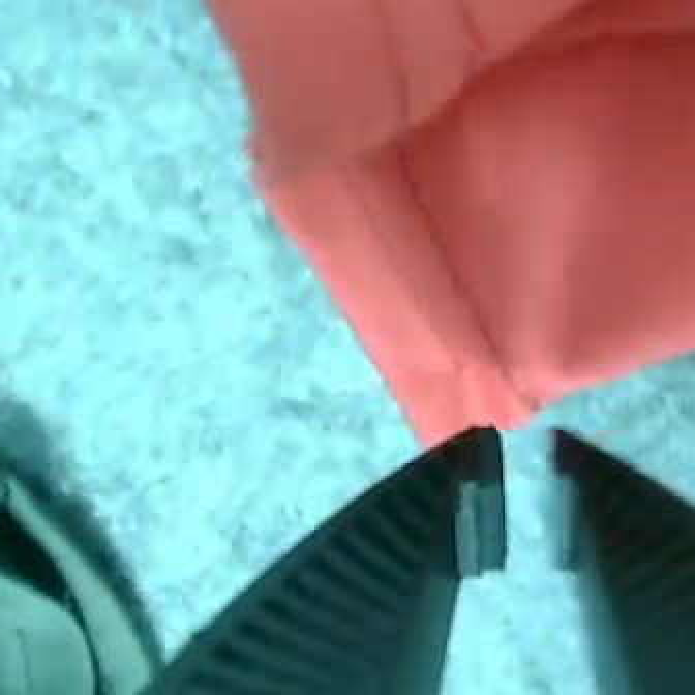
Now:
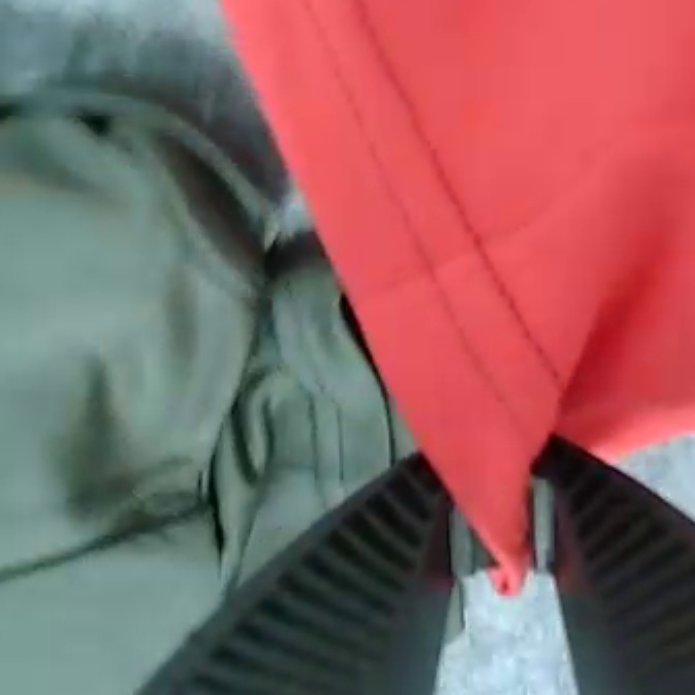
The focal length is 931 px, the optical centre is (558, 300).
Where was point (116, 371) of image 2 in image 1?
out of view
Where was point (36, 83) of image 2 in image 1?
out of view
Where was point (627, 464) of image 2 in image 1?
hidden
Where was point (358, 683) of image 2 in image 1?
on the gripper
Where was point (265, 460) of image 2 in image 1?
out of view
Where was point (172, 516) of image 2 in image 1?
out of view
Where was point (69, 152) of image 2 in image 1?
out of view
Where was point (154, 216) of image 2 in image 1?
out of view
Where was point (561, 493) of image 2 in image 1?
on the gripper
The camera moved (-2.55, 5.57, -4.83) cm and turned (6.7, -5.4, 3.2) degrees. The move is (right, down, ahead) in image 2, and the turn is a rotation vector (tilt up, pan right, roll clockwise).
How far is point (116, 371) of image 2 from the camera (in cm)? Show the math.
Match in image 1: out of view, so can't triangulate
Depth by eye ≈ 18.5 cm
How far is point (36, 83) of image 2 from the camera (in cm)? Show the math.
Match in image 1: out of view, so can't triangulate
Depth by eye ≈ 18.8 cm
